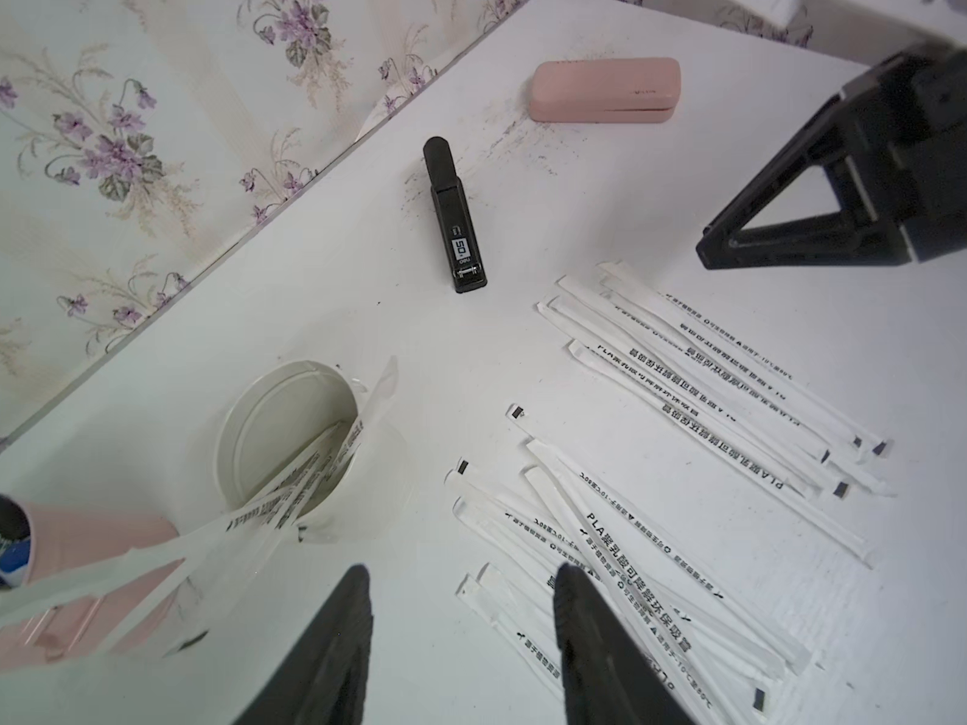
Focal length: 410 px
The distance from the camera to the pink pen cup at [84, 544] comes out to 265 mm.
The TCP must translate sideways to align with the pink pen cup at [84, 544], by 251 mm to the left.
